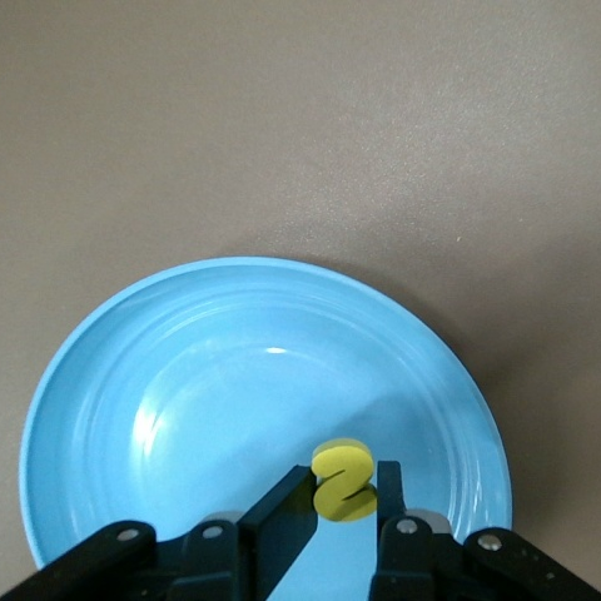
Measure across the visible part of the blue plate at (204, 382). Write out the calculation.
Physical size: about 17.7 cm
Edges: (28, 418), (478, 390)
Size in the image = sqrt((478 - 28)^2 + (418 - 390)^2) = 451 px
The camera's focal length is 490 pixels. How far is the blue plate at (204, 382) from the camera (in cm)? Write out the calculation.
Distance from the camera = focal length * physical size / size in the image = 490 * 17.7 / 451 = 19.2 cm
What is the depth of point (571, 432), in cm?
20.0
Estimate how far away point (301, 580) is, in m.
0.210
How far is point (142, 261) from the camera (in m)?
0.206
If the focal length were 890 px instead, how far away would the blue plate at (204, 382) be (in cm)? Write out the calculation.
Distance from the camera = focal length * physical size / size in the image = 890 * 17.7 / 451 = 34.9 cm
